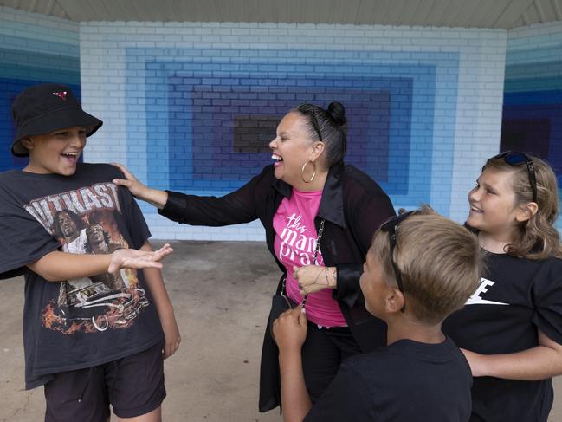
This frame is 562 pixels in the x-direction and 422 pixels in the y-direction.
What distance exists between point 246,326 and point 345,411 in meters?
2.93

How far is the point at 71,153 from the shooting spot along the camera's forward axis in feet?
5.36

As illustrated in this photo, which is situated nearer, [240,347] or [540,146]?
[240,347]

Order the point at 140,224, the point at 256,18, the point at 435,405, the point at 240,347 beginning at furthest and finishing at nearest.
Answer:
1. the point at 256,18
2. the point at 240,347
3. the point at 140,224
4. the point at 435,405

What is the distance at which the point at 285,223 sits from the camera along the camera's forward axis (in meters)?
1.97

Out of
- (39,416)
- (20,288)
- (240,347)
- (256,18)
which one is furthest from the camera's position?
(256,18)

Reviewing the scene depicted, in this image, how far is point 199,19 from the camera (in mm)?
6332

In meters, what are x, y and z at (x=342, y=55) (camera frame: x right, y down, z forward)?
(0.87, -2.19, 6.46)

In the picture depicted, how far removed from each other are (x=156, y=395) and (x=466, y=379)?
3.79 feet

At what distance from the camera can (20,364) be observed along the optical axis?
10.5 feet

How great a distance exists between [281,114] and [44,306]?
17.9 ft

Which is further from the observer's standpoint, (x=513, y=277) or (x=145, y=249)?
(x=145, y=249)

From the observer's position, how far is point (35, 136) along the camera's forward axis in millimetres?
1578

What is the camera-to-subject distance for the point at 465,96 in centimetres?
654

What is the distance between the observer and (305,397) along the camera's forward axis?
1.52 meters

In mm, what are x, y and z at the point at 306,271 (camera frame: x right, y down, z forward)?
(89, 215, 1627)

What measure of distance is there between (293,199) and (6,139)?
5982 mm

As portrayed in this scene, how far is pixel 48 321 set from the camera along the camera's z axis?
1.53 m

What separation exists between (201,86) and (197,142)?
2.62 feet

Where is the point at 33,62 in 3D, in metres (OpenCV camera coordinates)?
(-3.43, -2.05, 6.36)

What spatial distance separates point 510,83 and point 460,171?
141 centimetres

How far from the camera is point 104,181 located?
5.84 ft

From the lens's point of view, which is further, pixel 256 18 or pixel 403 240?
pixel 256 18
